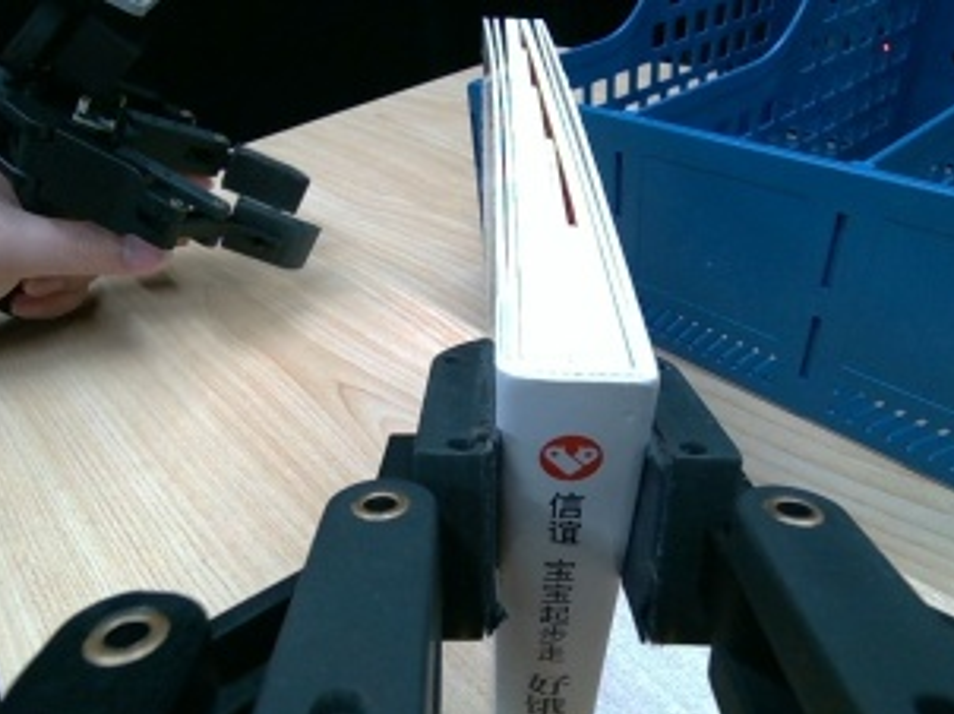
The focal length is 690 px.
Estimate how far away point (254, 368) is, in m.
0.298
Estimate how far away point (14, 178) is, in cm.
26.4
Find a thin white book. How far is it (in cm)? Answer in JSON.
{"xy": [579, 383], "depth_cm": 7.4}
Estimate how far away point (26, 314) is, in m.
0.320
